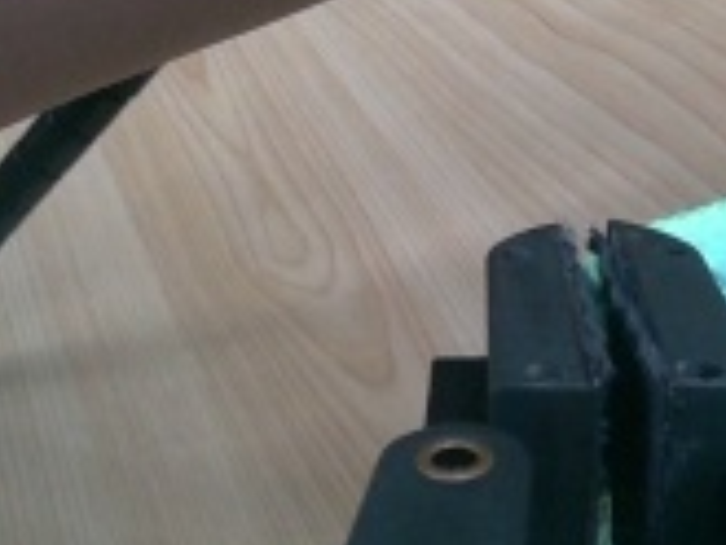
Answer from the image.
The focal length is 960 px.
- Depth of pixel x=209, y=345 from the viewer? I need it in inches. No need to be exact. Leave out the unit.
= 10
- From the camera, how far is pixel x=266, y=323? I need it in inches. No need to be exact. Leave out the unit.
= 10
- In this picture, how far from the camera is pixel x=11, y=257? I need it in inches. No need to be exact. Leave out the unit.
= 12
- Pixel x=490, y=507 closer than pixel x=41, y=248? True or false?
= true
- Need depth of pixel x=156, y=221 from the camera. I need it in inches. No need to be exact. Leave out the unit.
= 11
- What is the depth value of pixel x=147, y=428? I need it in inches. No need to be exact. Leave out the unit.
= 9
- How much is the distance from pixel x=156, y=221 to pixel x=147, y=428? I need it in inches. No need to be exact. Leave out the unit.
= 3
